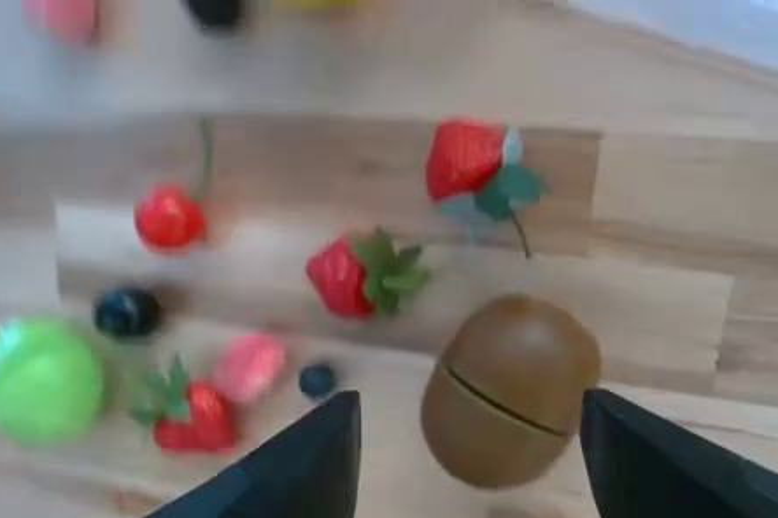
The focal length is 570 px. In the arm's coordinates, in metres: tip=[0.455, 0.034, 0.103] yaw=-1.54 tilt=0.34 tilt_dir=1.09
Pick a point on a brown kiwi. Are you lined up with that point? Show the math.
Brown kiwi: at (510, 412)
Spot straight below the gripper: (526, 335)
Gap right in the picture ~ -0.003 m
Gap up in the picture ~ -0.023 m
Picture right, in the arm's axes = (cos(yaw), sin(yaw)) = (cos(-1.54), sin(-1.54)) = (0.031, -1.000)
Picture up, in the arm's axes = (-sin(yaw), cos(yaw)) = (1.000, 0.031)
Move = gap right * picture right + gap up * picture up = -0.003 * (0.031, -1.000) + (-0.023) * (1.000, 0.031) = (-0.023, 0.002) m
Goal = tip + move = (0.455, 0.034) + (-0.023, 0.002) = (0.432, 0.036) m
Distance to move = sqrt((-0.023)**2 + 0.002**2) = 0.023 m
Lined up (within 0.02 m)? 0.023 >= 0.02, so no
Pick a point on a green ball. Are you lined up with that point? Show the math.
Green ball: at (34, 378)
Spot straight below the gripper: (526, 335)
Gap right in the picture ~ -0.193 m
Gap up in the picture ~ -0.029 m
Picture right, in the arm's axes = (cos(yaw), sin(yaw)) = (cos(-1.54), sin(-1.54)) = (0.031, -1.000)
Picture up, in the arm's axes = (-sin(yaw), cos(yaw)) = (1.000, 0.031)
Move = gap right * picture right + gap up * picture up = -0.193 * (0.031, -1.000) + (-0.029) * (1.000, 0.031) = (-0.035, 0.192) m
Goal = tip + move = (0.455, 0.034) + (-0.035, 0.192) = (0.420, 0.226) m
Distance to move = sqrt((-0.035)**2 + 0.192**2) = 0.195 m
Lined up (within 0.02 m)? 0.195 >= 0.02, so no
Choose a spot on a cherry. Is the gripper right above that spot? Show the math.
Cherry: at (169, 217)
Spot straight below the gripper: (526, 335)
Gap right in the picture ~ -0.138 m
Gap up in the picture ~ 0.034 m
Picture right, in the arm's axes = (cos(yaw), sin(yaw)) = (cos(-1.54), sin(-1.54)) = (0.031, -1.000)
Picture up, in the arm's axes = (-sin(yaw), cos(yaw)) = (1.000, 0.031)
Move = gap right * picture right + gap up * picture up = -0.138 * (0.031, -1.000) + 0.034 * (1.000, 0.031) = (0.030, 0.139) m
Goal = tip + move = (0.455, 0.034) + (0.030, 0.139) = (0.485, 0.173) m
Distance to move = sqrt(0.030**2 + 0.139**2) = 0.142 m
Lined up (within 0.02 m)? 0.142 >= 0.02, so no
